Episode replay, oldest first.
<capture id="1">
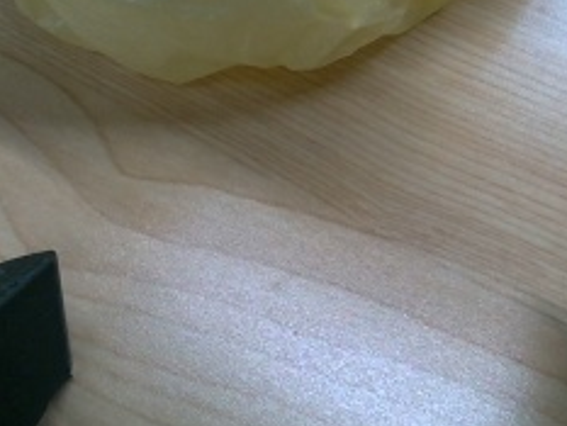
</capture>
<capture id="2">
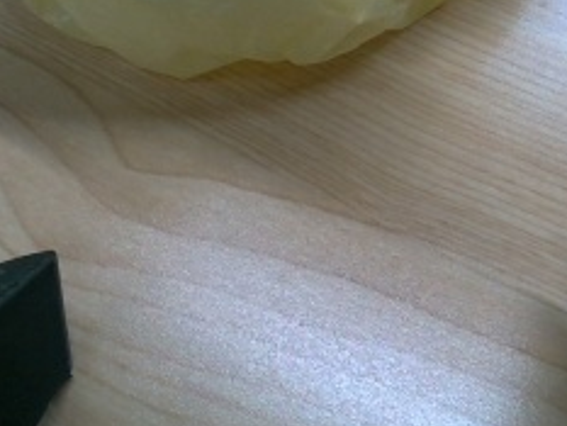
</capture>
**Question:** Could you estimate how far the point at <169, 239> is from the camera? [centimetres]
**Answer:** 10.8

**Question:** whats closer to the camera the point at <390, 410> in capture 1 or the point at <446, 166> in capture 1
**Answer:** point at <390, 410> in capture 1

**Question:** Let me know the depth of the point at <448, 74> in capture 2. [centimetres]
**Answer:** 13.0

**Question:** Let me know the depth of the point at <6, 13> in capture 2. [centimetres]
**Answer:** 14.0

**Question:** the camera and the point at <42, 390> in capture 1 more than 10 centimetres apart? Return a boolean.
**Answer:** false

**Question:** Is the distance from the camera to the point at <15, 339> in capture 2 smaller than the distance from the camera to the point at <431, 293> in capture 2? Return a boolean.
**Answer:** true

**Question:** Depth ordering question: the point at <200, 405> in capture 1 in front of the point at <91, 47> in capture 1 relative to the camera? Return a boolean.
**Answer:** true

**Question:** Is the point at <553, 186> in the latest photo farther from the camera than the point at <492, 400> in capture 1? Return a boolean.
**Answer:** true

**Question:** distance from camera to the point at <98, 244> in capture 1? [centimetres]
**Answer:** 10.7

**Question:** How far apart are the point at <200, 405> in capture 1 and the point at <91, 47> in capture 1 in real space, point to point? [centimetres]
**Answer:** 8.0

